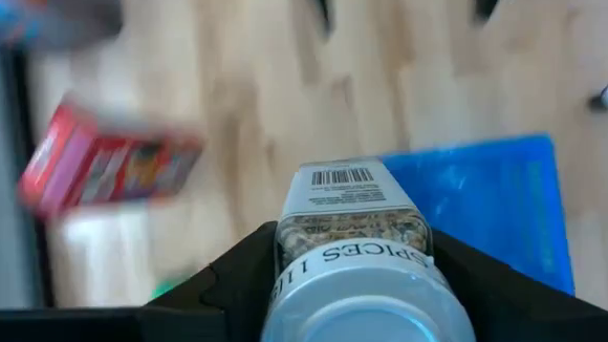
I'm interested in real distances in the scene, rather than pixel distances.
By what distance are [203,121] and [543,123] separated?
310mm

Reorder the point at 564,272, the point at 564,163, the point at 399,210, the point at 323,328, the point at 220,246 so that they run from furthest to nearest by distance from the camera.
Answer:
the point at 220,246
the point at 564,163
the point at 564,272
the point at 399,210
the point at 323,328

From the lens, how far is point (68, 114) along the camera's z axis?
0.776 feet

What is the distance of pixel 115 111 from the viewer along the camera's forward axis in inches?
15.17

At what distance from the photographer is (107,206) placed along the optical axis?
27.9 centimetres

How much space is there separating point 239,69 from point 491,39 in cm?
23.1

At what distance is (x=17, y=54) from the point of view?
41.0 centimetres

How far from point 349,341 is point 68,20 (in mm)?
389

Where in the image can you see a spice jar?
[353, 234]

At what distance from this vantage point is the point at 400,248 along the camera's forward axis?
2.79 inches

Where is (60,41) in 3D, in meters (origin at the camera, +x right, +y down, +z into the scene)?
(-0.253, -0.135, 0.364)

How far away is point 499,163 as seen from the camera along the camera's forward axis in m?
0.27

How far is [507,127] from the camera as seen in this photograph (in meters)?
0.27

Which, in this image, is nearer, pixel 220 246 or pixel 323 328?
pixel 323 328

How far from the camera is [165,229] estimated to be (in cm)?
36.4

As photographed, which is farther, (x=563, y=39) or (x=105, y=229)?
(x=105, y=229)

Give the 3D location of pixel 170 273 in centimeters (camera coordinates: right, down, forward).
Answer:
(-14.1, 10.8, 36.0)

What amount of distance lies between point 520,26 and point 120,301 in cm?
47.6
